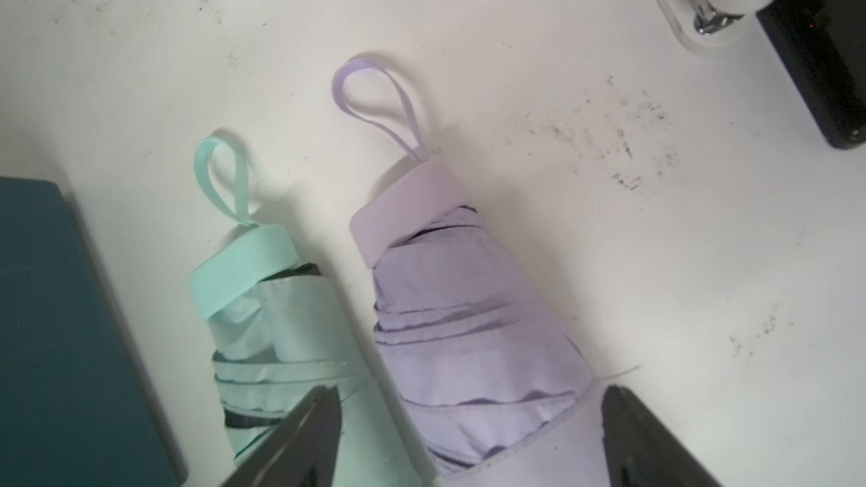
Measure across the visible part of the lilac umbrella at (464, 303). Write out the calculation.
Physical size ≈ 6.6 cm
Endpoints: (379, 348), (523, 273)
Size in the image = √((523 − 379)² + (348 − 273)²) = 162 px
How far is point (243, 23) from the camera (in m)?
0.220
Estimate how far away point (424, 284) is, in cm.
14.7
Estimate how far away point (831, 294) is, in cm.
13.8
